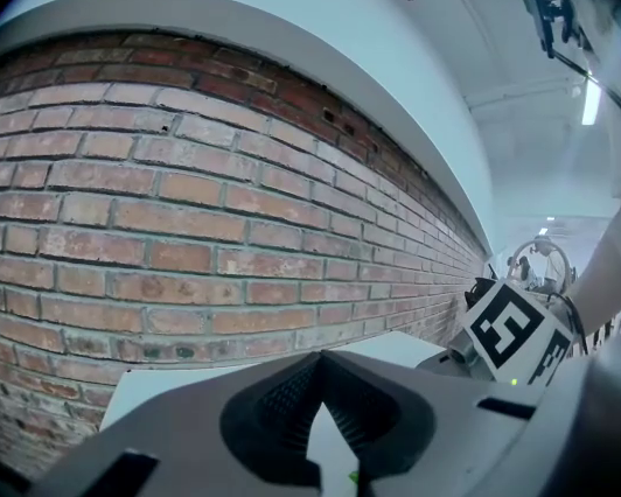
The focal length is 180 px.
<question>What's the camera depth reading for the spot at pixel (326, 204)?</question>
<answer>Roughly 426 mm.</answer>
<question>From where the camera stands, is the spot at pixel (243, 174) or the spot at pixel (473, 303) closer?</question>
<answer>The spot at pixel (243, 174) is closer to the camera.</answer>
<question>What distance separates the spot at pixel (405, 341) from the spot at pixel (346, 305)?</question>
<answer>279 mm</answer>
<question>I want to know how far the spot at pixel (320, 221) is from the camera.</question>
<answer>The depth is 417 mm.</answer>
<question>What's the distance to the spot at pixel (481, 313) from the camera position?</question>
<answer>Looks like 114 mm.</answer>
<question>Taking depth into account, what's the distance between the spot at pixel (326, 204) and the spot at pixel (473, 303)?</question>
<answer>roughly 1334 mm</answer>
